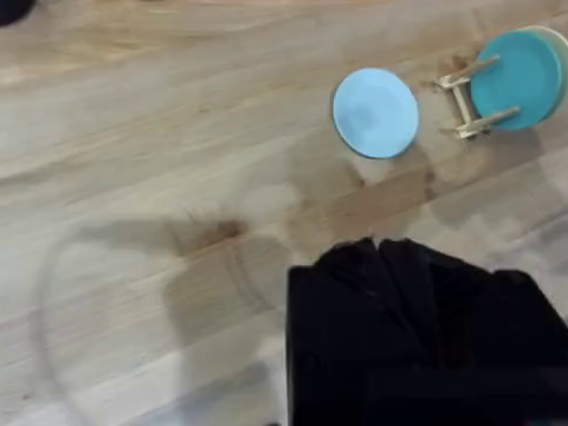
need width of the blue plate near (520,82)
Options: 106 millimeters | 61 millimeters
106 millimeters
